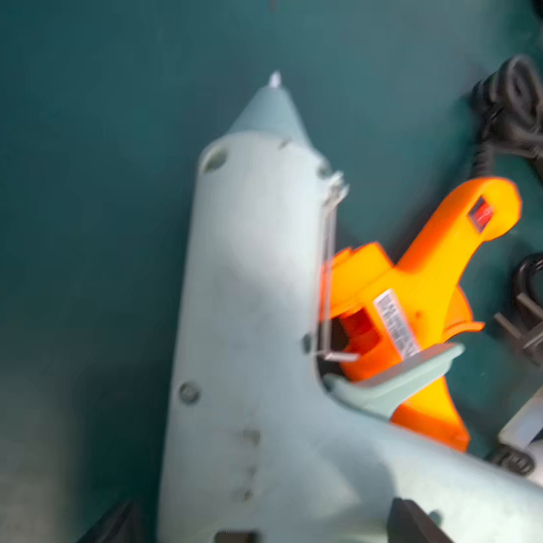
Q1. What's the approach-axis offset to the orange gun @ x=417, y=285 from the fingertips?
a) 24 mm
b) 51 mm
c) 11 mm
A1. b

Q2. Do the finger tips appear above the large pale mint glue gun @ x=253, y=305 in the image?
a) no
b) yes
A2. a

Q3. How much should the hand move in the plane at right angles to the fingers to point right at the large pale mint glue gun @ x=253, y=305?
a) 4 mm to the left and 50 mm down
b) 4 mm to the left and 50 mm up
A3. b

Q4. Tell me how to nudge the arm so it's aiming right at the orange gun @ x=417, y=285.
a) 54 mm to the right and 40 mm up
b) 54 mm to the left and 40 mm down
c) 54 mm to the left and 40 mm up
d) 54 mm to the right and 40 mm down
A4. a

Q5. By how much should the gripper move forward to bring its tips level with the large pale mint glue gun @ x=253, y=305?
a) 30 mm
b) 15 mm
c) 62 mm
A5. b

